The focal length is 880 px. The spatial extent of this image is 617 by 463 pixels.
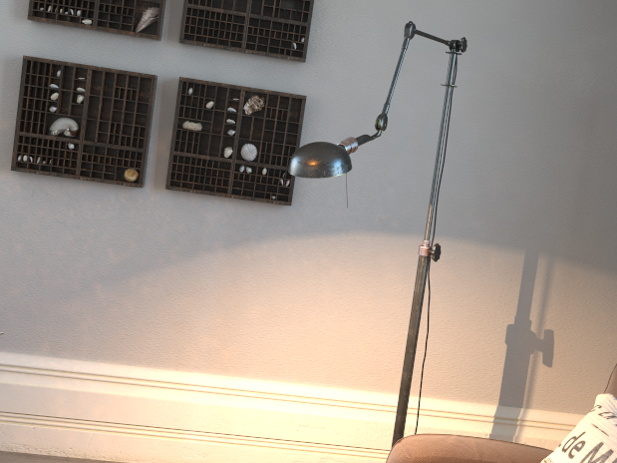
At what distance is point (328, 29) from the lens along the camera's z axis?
3319mm

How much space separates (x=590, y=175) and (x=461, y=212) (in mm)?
542

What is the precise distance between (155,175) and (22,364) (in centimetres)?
85

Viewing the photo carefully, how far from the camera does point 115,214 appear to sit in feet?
10.9

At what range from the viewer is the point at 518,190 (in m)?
3.43

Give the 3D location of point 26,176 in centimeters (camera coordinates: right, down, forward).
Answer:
(-103, -20, 329)

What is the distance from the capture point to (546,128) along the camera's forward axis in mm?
3414

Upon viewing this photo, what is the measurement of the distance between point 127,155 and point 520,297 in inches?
63.5

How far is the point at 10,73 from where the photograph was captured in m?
3.25

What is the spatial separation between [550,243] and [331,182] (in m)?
0.91

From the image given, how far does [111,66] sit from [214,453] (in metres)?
1.50

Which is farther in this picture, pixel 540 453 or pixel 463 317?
pixel 463 317

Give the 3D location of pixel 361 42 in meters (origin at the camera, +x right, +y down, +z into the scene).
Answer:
(0.20, -0.72, 3.33)

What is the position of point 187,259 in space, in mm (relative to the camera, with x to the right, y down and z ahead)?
(-453, 106, 3359)

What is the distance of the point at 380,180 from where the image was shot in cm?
338

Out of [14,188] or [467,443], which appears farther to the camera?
[14,188]

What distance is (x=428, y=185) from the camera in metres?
3.40

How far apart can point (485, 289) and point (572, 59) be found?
0.96 m

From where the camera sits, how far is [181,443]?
3.38 m

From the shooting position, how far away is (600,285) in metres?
3.49
